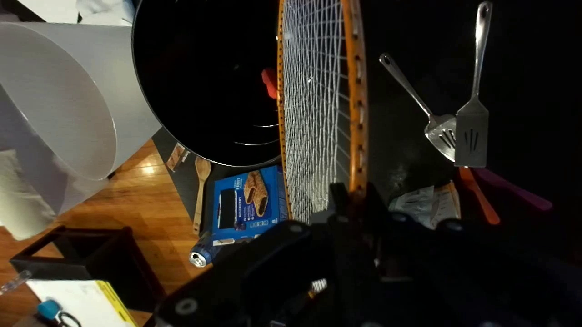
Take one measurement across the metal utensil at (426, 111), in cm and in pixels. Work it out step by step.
Actual size ~ 22.7 cm
Endpoints: (379, 57), (455, 144)
Size in the image = sqrt((455 - 379)**2 + (144 - 57)**2) = 116 px
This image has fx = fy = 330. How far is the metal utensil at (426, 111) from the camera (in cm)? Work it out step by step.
Distance from the camera = focal length * actual size / size in the image = 330 * 22.7 / 116 = 64.6 cm
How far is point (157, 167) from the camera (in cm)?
226.5
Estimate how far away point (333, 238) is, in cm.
11.2
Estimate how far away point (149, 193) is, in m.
2.41
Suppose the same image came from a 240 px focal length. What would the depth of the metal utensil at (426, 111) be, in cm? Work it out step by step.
Distance from the camera = focal length * actual size / size in the image = 240 * 22.7 / 116 = 47.0 cm
